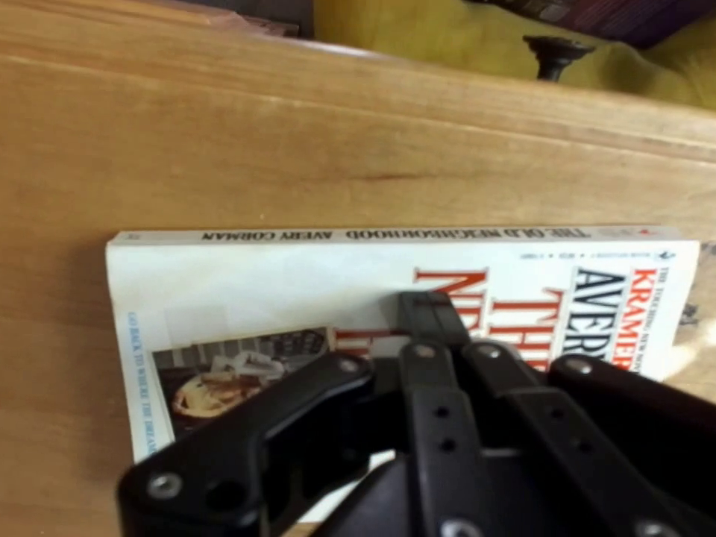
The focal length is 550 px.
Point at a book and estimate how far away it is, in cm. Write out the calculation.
Position in the image: (559, 289)
Opposite edges: (118, 347), (696, 265)
Size in pixels = √((696 - 118)² + (347 - 265)²) = 584 px
Real size ≈ 18.3 cm
Distance = focal length · real size / size in pixels = 550 · 18.3 / 584 = 17.2 cm
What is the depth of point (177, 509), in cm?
8.1
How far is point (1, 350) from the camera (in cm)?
19.4
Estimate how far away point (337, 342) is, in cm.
17.4
